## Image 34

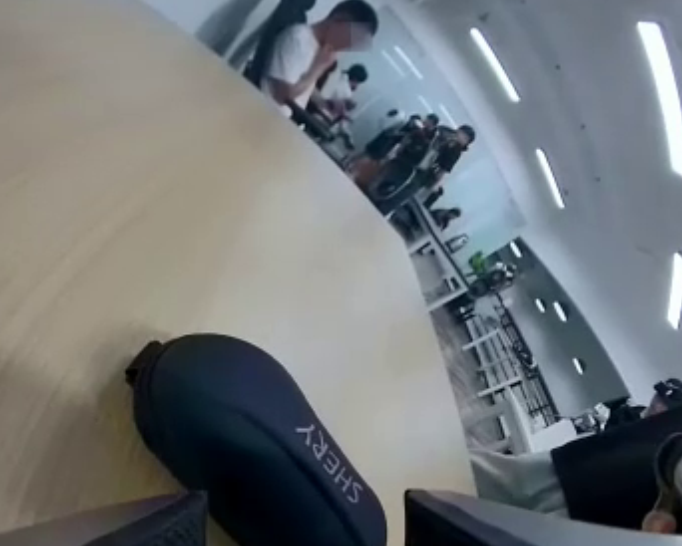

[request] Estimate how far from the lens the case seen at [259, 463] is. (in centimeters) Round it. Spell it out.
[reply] Nine centimetres
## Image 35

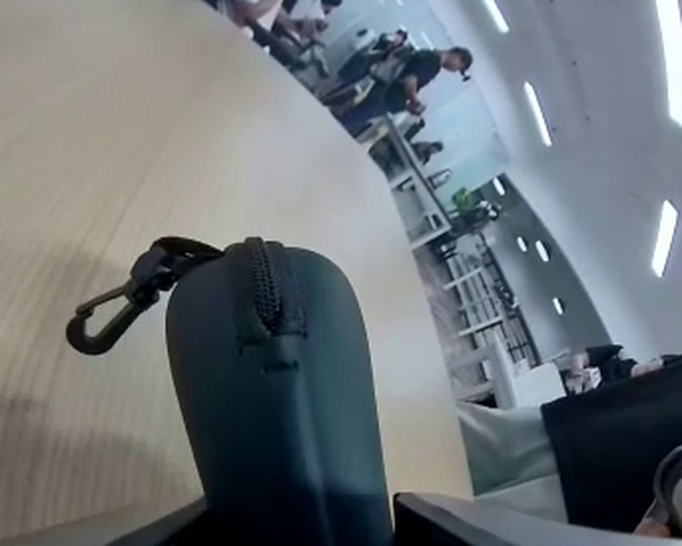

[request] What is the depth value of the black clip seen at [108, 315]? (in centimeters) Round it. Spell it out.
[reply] Eleven centimetres
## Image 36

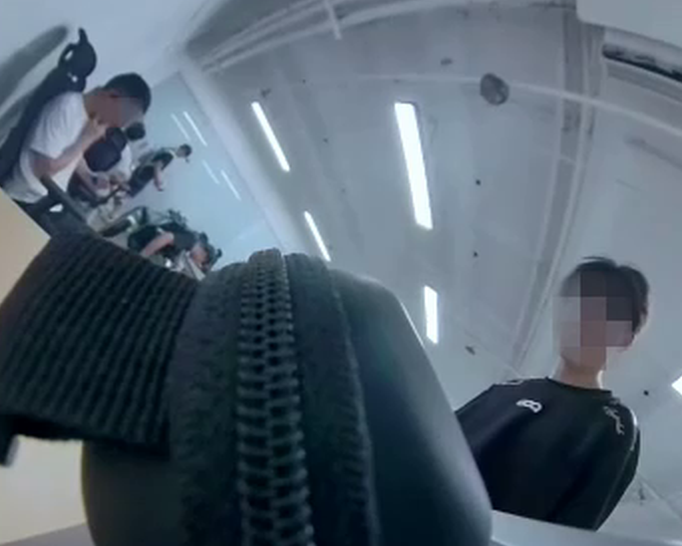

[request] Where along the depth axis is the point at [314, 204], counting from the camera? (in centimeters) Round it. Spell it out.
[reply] Five hundred ninety-three centimetres
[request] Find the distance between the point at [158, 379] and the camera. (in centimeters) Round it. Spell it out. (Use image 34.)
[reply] Ten centimetres
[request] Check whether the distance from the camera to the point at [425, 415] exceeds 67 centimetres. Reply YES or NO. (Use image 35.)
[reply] NO
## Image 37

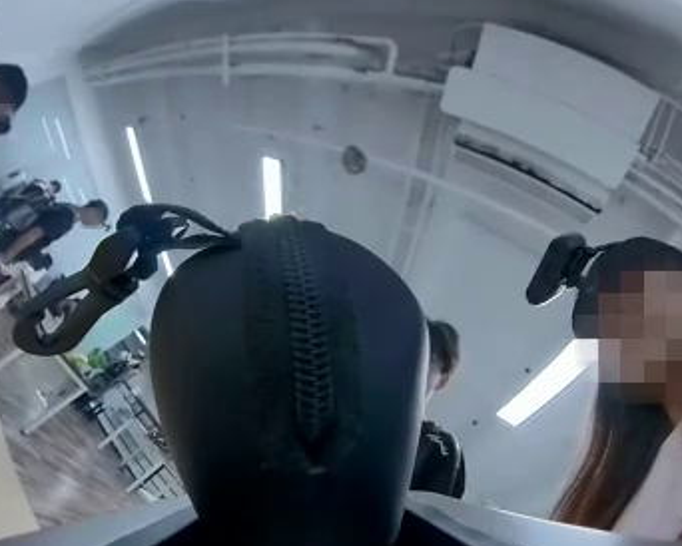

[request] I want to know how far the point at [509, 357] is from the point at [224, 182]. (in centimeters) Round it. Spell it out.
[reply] Four hundred fifteen centimetres
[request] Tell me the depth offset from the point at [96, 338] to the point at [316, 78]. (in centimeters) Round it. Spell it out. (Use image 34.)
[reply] One hundred twenty-six centimetres
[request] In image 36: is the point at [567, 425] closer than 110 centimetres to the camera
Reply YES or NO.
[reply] YES
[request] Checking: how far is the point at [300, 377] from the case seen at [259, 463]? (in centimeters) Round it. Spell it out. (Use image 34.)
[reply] Thirteen centimetres
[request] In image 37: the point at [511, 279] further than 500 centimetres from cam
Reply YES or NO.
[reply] NO
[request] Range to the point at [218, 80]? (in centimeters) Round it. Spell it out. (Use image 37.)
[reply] Three hundred forty-four centimetres
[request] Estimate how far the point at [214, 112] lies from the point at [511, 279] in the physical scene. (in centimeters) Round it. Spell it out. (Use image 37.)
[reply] Three hundred ninety-three centimetres
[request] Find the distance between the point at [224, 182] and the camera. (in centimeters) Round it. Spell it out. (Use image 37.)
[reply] Four hundred nineteen centimetres
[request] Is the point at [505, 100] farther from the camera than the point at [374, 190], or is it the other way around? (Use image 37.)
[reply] The point at [374, 190]
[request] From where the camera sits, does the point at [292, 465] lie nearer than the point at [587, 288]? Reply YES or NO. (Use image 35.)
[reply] YES
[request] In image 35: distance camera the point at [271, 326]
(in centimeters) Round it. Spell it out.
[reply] Seven centimetres
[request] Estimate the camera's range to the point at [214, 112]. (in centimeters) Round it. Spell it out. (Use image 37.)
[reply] Three hundred seventy-one centimetres
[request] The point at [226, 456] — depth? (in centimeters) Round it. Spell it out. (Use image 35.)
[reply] Six centimetres
